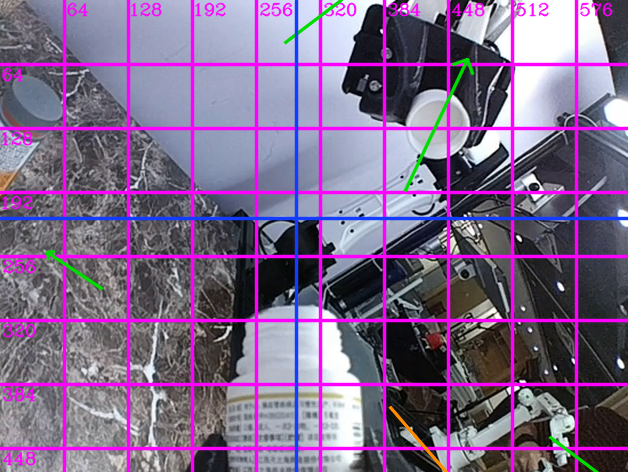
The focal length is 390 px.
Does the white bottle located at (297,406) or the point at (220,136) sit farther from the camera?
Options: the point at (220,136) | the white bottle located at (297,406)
the point at (220,136)
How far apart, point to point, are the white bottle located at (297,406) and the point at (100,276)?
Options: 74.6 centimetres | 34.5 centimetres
34.5 centimetres
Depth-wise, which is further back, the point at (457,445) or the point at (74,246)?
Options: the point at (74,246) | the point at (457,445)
the point at (457,445)
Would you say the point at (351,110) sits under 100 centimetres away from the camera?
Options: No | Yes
Yes
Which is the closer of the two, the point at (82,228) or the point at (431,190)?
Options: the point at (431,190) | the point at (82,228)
the point at (82,228)
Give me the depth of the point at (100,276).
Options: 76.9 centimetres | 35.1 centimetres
35.1 centimetres
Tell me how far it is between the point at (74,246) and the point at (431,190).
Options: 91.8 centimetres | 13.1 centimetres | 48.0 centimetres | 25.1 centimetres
48.0 centimetres
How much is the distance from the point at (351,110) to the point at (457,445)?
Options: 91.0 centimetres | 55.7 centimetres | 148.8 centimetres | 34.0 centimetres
91.0 centimetres
